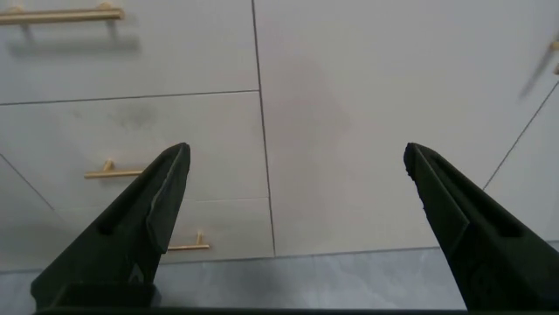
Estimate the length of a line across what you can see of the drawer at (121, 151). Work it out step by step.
Actual span ≈ 38.6 cm
Opposite edges: (7, 158), (263, 144)
Span in the image = √((263 − 7)² + (158 − 144)²) = 256 px
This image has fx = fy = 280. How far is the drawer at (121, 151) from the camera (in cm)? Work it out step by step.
Distance = focal length × actual span ÷ span in the image = 280 × 38.6 ÷ 256 = 42.2 cm
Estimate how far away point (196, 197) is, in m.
0.50
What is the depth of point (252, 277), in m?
0.72
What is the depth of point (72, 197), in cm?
49.3
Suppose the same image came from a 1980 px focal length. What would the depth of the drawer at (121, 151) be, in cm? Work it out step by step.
Distance = focal length × actual span ÷ span in the image = 1980 × 38.6 ÷ 256 = 298.5 cm
